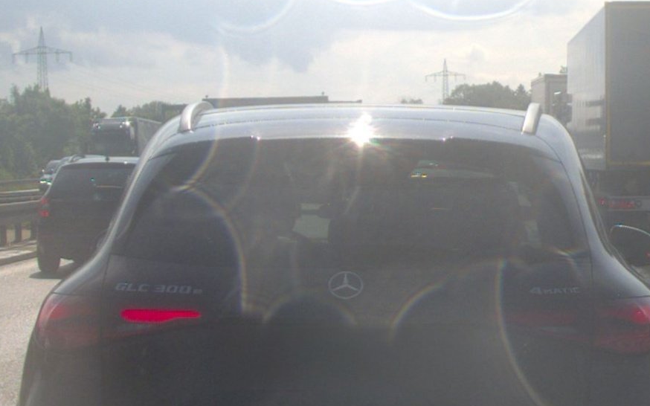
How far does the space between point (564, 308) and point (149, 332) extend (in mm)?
1052

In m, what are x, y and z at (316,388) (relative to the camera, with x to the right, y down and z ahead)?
(-0.02, 0.45, 6.28)

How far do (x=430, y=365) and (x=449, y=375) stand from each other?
0.18 feet

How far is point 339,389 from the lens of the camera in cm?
641

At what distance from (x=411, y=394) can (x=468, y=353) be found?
0.17 m

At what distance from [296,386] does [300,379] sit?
62 millimetres

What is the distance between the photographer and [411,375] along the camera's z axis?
632 centimetres

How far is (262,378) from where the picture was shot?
6430 millimetres

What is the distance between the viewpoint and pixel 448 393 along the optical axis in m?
6.31

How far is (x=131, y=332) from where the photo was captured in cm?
646

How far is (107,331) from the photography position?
20.8 feet

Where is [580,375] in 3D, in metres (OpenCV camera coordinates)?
(0.63, 0.43, 6.31)

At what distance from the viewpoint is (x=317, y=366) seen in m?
6.32

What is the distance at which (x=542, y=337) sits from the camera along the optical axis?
6.33 m

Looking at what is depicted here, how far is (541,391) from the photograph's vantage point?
20.4 ft

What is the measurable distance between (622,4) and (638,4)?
0.28 metres

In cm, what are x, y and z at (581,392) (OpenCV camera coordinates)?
(64, 47, 631)
